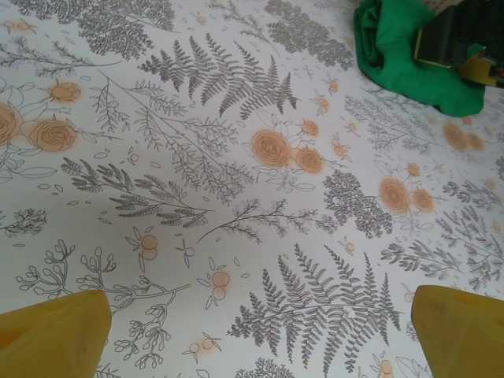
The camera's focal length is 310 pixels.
Query: sideways move needed to align with the green cloth @ (387, 25)?
Options: right 15.6 centimeters | left 15.6 centimeters
Result: right 15.6 centimeters
Query: How far ahead of your fingertips is the green cloth @ (387, 25), counting only the way the gripper faces?
Options: 16.4 centimeters | 49.9 centimeters | 23.8 centimeters | 34.4 centimeters
Result: 34.4 centimeters
Query: Along the gripper frame's vertical axis, how far is the green cloth @ (387, 25) from where the gripper points?
Options: up 9.0 centimeters | down 9.0 centimeters
Result: up 9.0 centimeters
